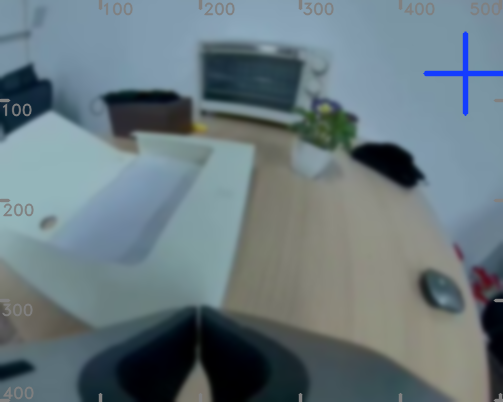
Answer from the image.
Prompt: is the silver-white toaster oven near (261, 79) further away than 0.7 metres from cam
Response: Nope.

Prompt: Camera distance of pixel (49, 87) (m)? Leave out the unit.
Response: 0.684

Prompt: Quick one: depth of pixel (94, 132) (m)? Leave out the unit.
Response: 1.133

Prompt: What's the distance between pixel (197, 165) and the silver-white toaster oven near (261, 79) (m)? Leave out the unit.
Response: 0.419

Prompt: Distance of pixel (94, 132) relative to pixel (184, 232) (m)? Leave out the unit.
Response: 1.665

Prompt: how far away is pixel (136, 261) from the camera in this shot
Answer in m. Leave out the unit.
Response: 0.166

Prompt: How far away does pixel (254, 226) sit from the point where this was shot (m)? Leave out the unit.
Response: 0.250

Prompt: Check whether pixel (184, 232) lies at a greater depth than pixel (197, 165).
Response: Nope.

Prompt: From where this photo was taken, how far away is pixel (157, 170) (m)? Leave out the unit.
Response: 0.305

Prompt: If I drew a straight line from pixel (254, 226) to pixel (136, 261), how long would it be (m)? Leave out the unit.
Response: 0.153

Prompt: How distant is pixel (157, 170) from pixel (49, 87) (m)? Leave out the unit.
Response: 1.401

